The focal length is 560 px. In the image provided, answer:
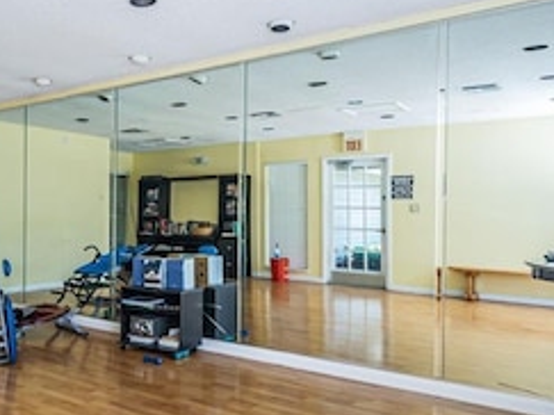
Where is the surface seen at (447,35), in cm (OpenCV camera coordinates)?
(110, -122, 467)

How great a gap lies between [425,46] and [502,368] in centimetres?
250

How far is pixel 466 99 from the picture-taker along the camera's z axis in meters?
5.30

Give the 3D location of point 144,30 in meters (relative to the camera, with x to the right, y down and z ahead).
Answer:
(-1.05, -1.36, 4.32)

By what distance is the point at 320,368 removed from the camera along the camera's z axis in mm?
4703

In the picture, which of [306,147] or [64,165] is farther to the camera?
[306,147]

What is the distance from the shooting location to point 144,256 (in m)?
5.08

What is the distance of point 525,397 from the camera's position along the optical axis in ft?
13.7

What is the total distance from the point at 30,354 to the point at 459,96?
13.6 ft

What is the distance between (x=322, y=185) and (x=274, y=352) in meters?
4.71

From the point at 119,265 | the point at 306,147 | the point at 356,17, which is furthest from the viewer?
the point at 306,147

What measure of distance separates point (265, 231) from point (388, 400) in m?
5.64

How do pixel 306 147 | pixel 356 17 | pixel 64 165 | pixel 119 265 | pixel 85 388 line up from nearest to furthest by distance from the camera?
pixel 85 388, pixel 356 17, pixel 119 265, pixel 64 165, pixel 306 147

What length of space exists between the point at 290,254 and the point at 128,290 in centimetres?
496

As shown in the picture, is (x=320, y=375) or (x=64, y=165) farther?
(x=64, y=165)

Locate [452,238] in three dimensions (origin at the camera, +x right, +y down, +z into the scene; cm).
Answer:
(128, 27, 514)

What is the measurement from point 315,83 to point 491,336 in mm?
2823

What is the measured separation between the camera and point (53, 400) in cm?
341

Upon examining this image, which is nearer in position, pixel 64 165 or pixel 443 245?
pixel 443 245

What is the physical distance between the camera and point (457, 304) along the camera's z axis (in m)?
5.67

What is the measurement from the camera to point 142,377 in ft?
13.5

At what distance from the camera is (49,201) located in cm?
693

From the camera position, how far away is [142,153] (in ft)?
22.6
